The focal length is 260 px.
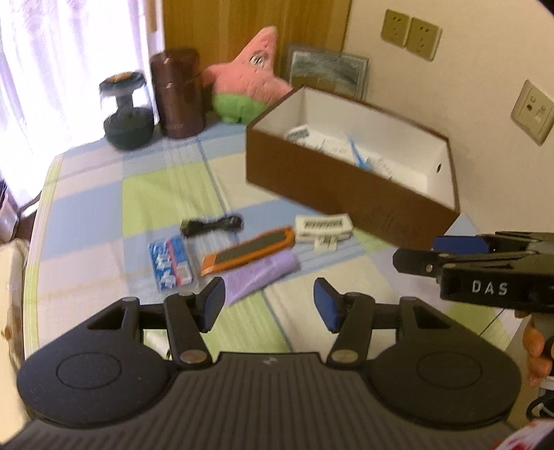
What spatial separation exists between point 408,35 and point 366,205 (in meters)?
0.444

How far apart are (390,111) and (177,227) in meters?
0.464

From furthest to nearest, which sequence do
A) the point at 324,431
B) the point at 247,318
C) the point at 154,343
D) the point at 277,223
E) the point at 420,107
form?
the point at 420,107
the point at 277,223
the point at 247,318
the point at 154,343
the point at 324,431

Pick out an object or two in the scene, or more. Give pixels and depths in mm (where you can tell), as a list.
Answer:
- brown box (346,180): 348 mm
- purple roll (260,275): 326 mm
- dark dumbbell (126,114): 461 mm
- blue packet (171,262): 313 mm
- black cable (211,225)
- brown canister (178,93): 456 mm

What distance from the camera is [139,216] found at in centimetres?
39.1

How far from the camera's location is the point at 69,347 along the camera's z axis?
5.1 centimetres

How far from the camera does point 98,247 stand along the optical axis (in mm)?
343

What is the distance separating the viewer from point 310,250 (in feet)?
1.238

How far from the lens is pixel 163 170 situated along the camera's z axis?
0.468 metres

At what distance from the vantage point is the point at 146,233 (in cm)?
37.2

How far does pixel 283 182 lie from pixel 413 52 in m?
0.446

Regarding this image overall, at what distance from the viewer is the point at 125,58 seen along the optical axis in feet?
3.330

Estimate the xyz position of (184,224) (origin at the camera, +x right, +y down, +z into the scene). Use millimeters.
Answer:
(-128, 6, 372)

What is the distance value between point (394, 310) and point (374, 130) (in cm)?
51.2

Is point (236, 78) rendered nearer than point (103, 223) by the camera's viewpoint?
No

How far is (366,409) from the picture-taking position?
4.1cm

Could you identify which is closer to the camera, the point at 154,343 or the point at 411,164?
the point at 154,343

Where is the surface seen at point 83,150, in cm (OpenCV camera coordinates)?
(-45.5, -17.0, 49.4)
